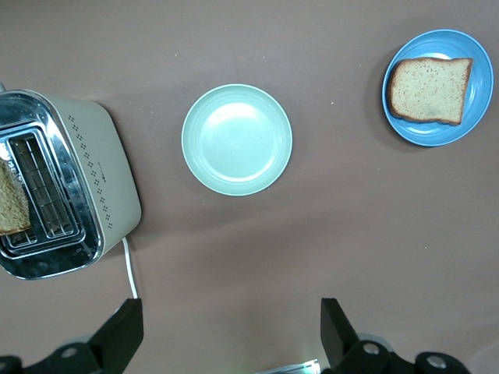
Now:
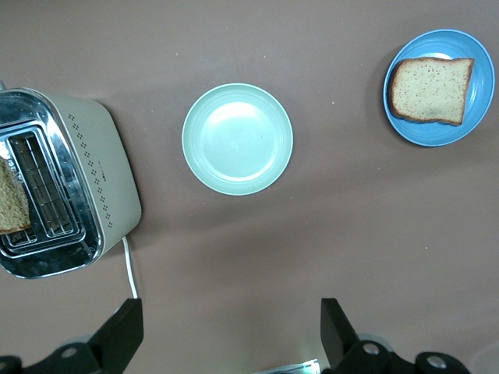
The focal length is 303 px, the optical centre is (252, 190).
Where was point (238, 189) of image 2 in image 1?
[237, 190]
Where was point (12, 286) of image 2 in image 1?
[12, 287]
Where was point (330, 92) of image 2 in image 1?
[330, 92]
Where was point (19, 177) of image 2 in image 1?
[19, 178]
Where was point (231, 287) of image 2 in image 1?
[231, 287]
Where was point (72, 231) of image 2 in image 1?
[72, 231]
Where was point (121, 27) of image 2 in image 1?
[120, 29]
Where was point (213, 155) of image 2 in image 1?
[212, 156]
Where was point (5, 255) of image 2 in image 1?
[5, 256]
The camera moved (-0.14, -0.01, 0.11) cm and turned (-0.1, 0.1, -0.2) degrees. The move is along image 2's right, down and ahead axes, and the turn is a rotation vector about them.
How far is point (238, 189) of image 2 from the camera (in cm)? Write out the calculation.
In image 1: (237, 190)
Lens distortion: small
Corrected for the turn = (237, 190) rotated by (0.1, -0.1, 0.2) degrees = (236, 189)
Parallax in x = 236 − 238 = -2 px, too small to triangulate
Estimated depth ≈ 56.6 cm
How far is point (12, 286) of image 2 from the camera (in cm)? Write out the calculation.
In image 1: (12, 287)
Lens distortion: small
Corrected for the turn = (12, 287) rotated by (0.1, -0.1, 0.2) degrees = (11, 286)
Parallax in x = 11 − 12 = -1 px, too small to triangulate
Estimated depth ≈ 61.3 cm
